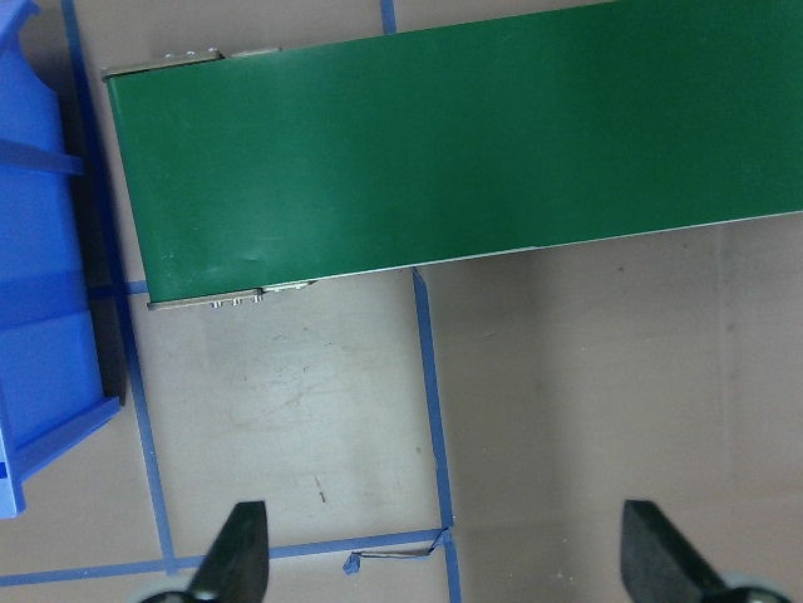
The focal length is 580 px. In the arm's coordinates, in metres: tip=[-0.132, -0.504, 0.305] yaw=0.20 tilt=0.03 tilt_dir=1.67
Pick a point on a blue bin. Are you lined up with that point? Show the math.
Blue bin: at (54, 405)
Spot straight below the gripper: (422, 342)
Offset right in the image: about -0.260 m
Offset up in the image: about -0.027 m
Image right, in the arm's axes = (cos(yaw), sin(yaw)) = (cos(0.20), sin(0.20)) = (0.980, 0.199)
Image up, in the arm's axes = (-sin(yaw), cos(yaw)) = (-0.199, 0.980)
Move = offset right * image right + offset up * image up = -0.260 * (0.980, 0.199) + (-0.027) * (-0.199, 0.980) = (-0.249, -0.078) m
New position = tip + move = (-0.132, -0.504) + (-0.249, -0.078) = (-0.381, -0.582) m
Length of the move = sqrt((-0.249)^2 + (-0.078)^2) = 0.261 m
Lined up (within 0.02 m)? 0.261 >= 0.02, so no
